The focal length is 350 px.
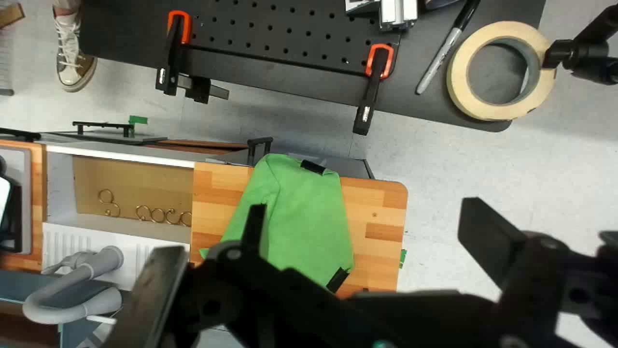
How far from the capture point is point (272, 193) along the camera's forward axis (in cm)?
65.3

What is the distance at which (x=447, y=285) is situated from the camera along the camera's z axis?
1.209 m

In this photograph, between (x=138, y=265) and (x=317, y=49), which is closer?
(x=317, y=49)

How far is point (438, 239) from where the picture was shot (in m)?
1.190

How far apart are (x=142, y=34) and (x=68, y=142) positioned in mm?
441

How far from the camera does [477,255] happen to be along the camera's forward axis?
14.7 centimetres

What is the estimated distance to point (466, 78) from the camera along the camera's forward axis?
41.4cm

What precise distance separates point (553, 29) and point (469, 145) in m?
0.391

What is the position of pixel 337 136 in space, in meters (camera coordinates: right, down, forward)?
(0.098, -0.133, 1.203)

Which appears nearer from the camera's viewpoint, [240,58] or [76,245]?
[240,58]

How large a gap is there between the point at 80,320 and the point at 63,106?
1006 mm

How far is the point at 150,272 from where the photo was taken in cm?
10.3

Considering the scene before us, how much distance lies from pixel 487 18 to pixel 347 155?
0.799m

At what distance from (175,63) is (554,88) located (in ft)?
3.633

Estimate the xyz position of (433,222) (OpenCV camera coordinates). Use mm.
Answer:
(418, 156, 1185)

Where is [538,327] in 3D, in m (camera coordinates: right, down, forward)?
(0.047, 0.031, 0.073)

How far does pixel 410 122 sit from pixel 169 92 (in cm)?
85.5

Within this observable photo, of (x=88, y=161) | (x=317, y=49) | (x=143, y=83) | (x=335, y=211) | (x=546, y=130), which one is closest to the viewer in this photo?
(x=317, y=49)

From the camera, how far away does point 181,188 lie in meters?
0.798

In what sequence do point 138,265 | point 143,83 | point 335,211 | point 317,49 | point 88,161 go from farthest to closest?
point 143,83, point 88,161, point 138,265, point 335,211, point 317,49

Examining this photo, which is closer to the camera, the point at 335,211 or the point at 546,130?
the point at 335,211

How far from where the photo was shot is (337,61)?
17.42 inches

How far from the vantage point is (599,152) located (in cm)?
108.1
